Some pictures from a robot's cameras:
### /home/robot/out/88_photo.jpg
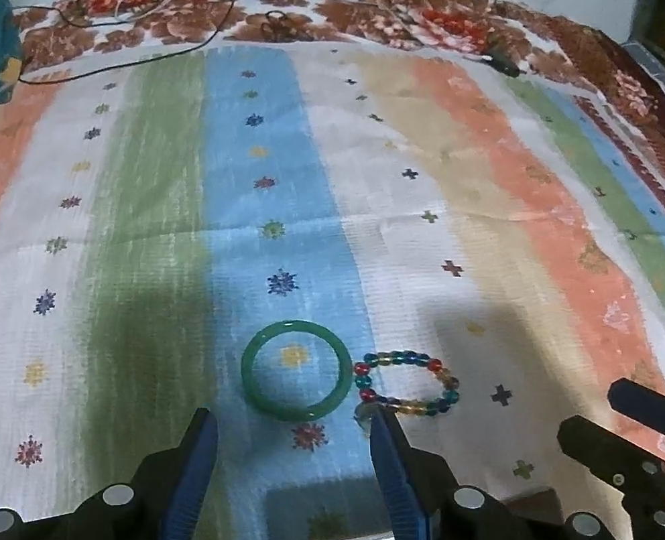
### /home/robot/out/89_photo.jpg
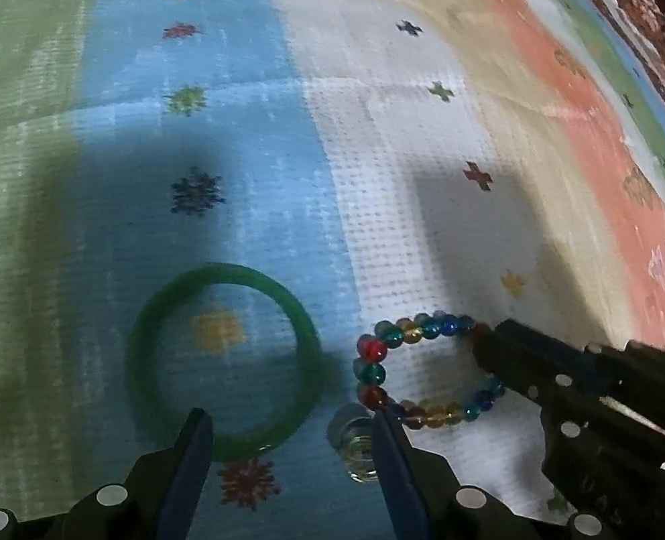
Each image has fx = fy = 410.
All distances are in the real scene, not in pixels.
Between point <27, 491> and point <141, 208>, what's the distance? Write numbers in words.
Twelve centimetres
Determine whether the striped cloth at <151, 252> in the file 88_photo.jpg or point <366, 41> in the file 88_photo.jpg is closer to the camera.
The striped cloth at <151, 252> in the file 88_photo.jpg
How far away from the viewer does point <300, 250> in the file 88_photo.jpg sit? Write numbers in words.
Thirty-three centimetres
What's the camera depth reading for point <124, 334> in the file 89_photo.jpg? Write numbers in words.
Fourteen centimetres
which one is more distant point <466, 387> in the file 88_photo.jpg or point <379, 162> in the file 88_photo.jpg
Point <379, 162> in the file 88_photo.jpg
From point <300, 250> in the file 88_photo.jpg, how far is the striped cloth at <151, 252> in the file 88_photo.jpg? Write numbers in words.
Twelve centimetres
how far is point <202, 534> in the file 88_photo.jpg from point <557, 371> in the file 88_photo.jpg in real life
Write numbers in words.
Twenty-nine centimetres
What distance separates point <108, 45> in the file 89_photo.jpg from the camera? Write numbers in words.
Eighteen centimetres
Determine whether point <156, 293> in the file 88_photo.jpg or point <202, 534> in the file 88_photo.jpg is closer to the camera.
Point <202, 534> in the file 88_photo.jpg
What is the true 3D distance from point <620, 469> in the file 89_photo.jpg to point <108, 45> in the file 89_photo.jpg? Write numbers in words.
Twenty-nine centimetres
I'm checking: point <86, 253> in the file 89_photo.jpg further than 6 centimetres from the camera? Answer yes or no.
Yes
